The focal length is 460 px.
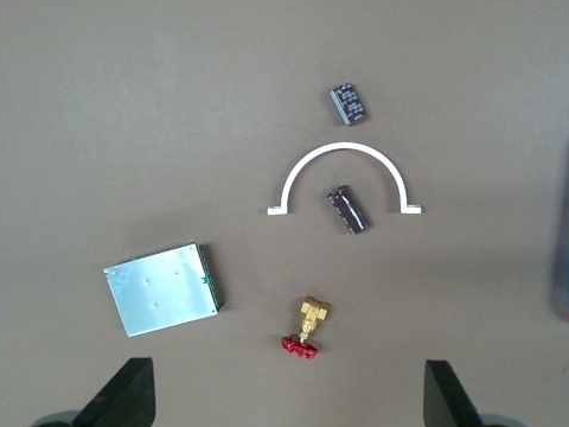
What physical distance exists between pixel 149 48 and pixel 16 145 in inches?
9.05

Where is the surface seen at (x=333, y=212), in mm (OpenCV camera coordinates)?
(67, -1, 615)

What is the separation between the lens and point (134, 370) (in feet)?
0.47

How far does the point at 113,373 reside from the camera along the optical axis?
0.69 meters

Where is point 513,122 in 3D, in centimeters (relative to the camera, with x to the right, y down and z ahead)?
(29.7, -11.7, 57.1)

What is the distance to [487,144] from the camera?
0.58 metres

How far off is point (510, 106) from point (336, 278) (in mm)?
321

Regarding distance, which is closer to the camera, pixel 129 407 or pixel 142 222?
pixel 129 407

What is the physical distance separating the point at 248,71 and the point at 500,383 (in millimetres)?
551

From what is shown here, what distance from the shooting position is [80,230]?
25.92 inches

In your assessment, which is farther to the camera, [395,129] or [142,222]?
[142,222]

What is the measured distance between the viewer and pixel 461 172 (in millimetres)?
588

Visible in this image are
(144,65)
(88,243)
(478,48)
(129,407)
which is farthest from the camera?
(88,243)

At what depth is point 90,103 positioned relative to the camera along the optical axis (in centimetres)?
62.9

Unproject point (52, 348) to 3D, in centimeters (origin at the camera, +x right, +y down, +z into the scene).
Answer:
(-33.5, 19.5, 69.0)

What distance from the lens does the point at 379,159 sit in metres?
0.58

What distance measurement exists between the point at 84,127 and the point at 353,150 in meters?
0.36

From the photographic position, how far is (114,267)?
0.62 m

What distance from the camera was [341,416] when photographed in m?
0.66

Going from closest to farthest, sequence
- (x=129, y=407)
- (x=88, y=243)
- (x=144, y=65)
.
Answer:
(x=129, y=407) < (x=144, y=65) < (x=88, y=243)

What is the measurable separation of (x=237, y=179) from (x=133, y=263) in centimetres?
17.5

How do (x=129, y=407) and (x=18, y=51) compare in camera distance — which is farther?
(x=18, y=51)

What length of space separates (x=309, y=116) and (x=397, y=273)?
0.24 metres
